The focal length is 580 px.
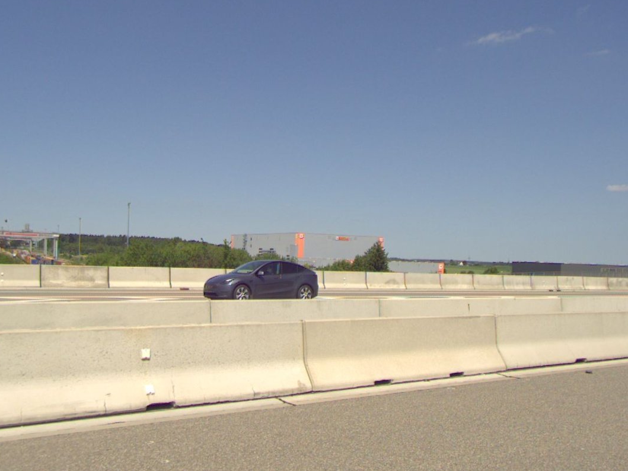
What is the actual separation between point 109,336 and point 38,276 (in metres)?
25.0

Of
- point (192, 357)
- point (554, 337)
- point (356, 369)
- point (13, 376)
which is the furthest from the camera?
point (554, 337)

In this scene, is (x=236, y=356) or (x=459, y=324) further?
(x=459, y=324)

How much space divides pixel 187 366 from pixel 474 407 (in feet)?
10.2

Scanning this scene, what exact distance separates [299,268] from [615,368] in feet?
45.8

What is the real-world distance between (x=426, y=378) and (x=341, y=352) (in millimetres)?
1308

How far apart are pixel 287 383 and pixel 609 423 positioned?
3231mm

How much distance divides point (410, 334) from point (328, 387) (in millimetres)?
1747

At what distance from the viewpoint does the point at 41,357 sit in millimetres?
5181

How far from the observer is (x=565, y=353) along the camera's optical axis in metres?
10.5

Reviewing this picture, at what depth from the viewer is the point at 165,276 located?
31.7 metres

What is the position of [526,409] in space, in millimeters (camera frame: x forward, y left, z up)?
(6655, -2239, -1799)

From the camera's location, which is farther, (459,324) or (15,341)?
(459,324)

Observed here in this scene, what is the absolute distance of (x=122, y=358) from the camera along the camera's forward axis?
5.70m

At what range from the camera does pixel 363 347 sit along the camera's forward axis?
7.84m

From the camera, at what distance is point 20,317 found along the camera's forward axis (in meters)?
7.18

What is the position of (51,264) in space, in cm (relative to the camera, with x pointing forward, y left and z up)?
(2804, 1333, -140)

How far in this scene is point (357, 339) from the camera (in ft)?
25.6

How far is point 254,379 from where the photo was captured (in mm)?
6577

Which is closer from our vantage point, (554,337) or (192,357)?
(192,357)

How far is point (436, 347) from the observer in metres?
8.71

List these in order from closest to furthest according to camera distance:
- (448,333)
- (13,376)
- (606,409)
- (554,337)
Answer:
(13,376), (606,409), (448,333), (554,337)

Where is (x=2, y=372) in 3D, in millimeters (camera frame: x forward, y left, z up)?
(4914, 2841, -1197)
